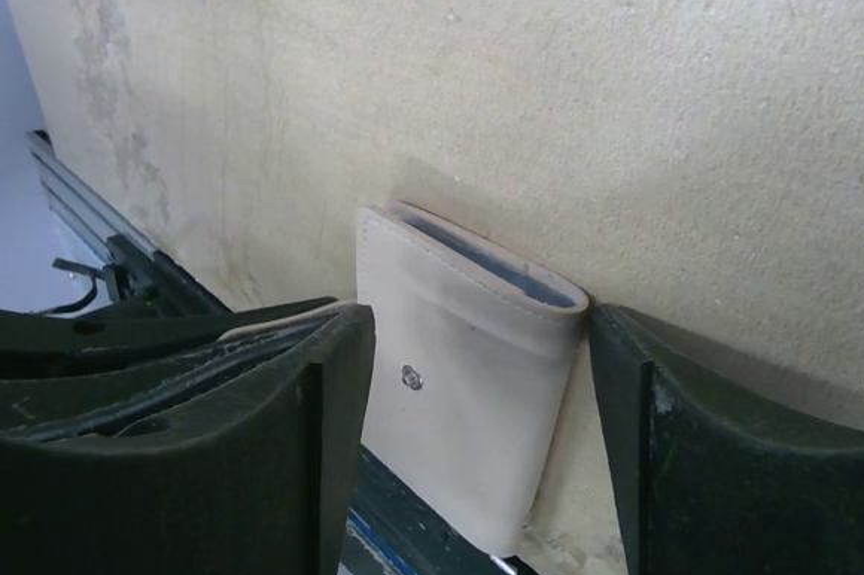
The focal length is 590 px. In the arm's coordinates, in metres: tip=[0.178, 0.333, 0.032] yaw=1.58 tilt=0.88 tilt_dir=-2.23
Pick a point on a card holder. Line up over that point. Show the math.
Card holder: at (478, 325)
Where the gripper would land: (493, 311)
Error right in the image ≈ -0.006 m
Error up in the image ≈ -0.006 m
Image right, in the arm's axes = (cos(yaw), sin(yaw)) = (cos(1.58), sin(1.58)) = (-0.009, 1.000)
Image up, in the arm's axes = (-sin(yaw), cos(yaw)) = (-1.000, -0.009)
Move = error right × image right + error up × image up = -0.006 × (-0.009, 1.000) + (-0.006) × (-1.000, -0.009) = (0.006, -0.006) m
New position = tip + move = (0.178, 0.333) + (0.006, -0.006) = (0.184, 0.327) m
Length of the move = √(0.006² + (-0.006)²) = 0.008 m
Lined up before moving (within 0.02 m)? 0.008 < 0.02, so yes
